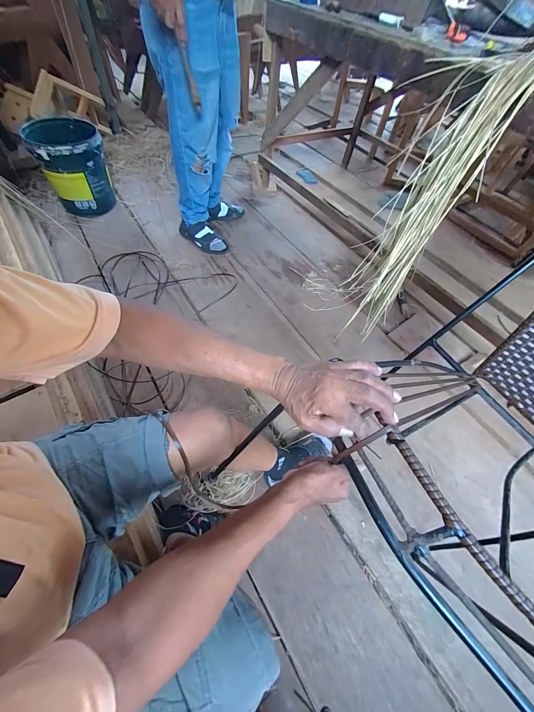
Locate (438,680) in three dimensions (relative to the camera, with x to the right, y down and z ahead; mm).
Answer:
(399, 756, 637)

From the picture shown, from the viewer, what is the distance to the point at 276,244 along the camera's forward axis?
1.416 meters

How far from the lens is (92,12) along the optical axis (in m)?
1.655

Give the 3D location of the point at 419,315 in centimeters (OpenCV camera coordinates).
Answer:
(67.5, -17.9, 121.0)

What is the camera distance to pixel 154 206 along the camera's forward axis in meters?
1.530

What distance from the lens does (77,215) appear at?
56.51 inches

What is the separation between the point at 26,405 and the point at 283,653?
2.675 ft

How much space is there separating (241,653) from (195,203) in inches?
55.24

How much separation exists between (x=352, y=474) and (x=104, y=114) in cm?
264.9

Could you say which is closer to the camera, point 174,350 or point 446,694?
point 174,350

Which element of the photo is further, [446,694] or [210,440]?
[446,694]

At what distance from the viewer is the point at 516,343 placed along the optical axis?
0.525m

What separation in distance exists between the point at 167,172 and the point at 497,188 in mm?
2201

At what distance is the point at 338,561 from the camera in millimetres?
731

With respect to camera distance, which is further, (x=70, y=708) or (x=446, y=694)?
(x=446, y=694)

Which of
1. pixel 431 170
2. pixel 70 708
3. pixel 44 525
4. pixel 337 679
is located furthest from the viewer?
pixel 431 170

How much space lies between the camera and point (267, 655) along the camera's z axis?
0.361 metres

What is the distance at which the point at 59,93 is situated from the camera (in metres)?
1.735

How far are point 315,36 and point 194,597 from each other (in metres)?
1.552

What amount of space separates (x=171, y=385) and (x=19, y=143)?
6.443ft

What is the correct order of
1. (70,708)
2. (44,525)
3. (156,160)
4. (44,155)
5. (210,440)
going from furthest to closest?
(156,160)
(44,155)
(210,440)
(44,525)
(70,708)

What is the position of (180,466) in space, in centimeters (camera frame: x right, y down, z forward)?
(-15.3, 19.5, 48.4)

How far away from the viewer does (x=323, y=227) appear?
1.559m
